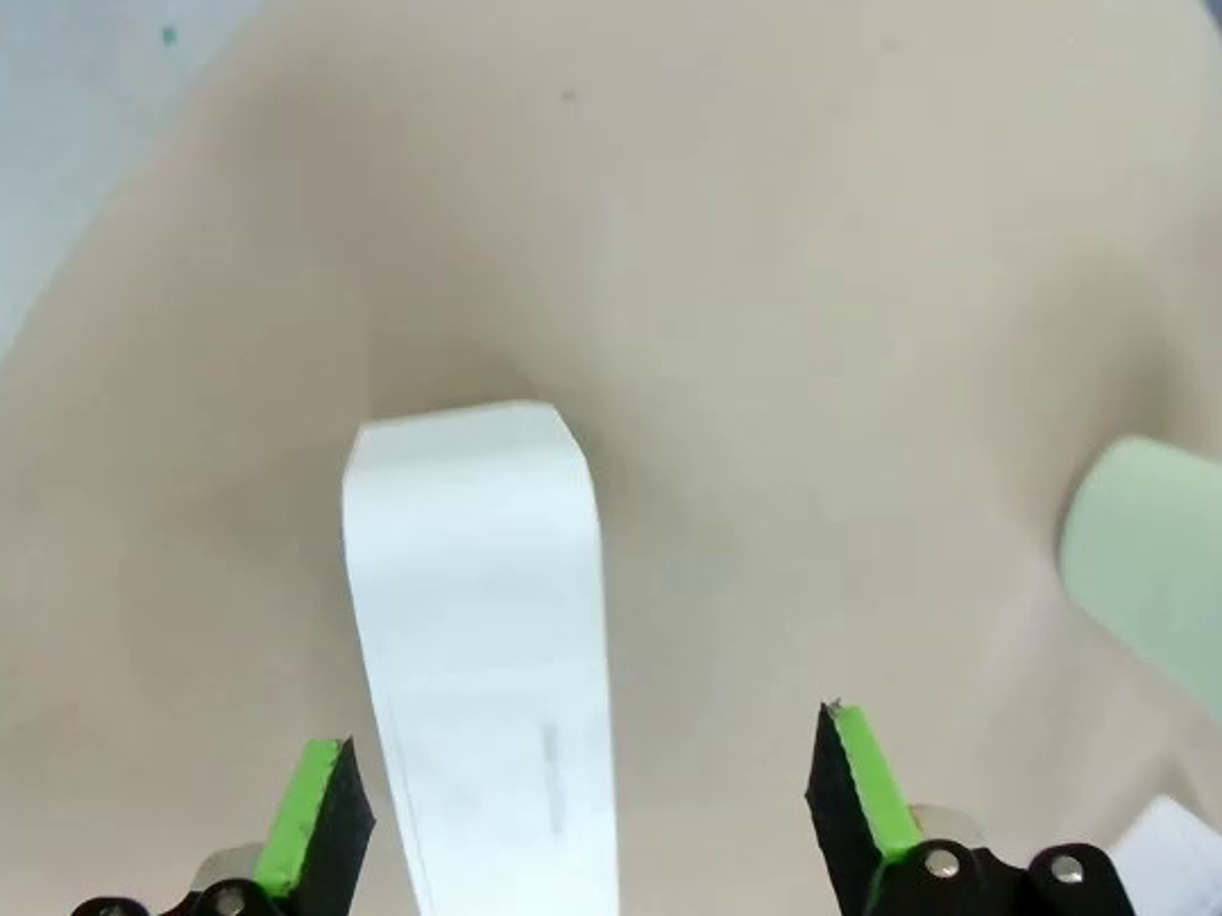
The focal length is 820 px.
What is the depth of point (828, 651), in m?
0.250
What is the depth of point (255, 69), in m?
0.184
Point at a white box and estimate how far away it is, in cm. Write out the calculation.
Location: (484, 665)
Edges: (375, 708), (608, 675)
Span in pixels = sqrt((608 - 375)^2 + (708 - 675)^2) = 235 px
True span: about 4.7 cm
Depth = focal length * true span / span in pixels = 820 * 4.7 / 235 = 16.4 cm
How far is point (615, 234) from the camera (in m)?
0.207
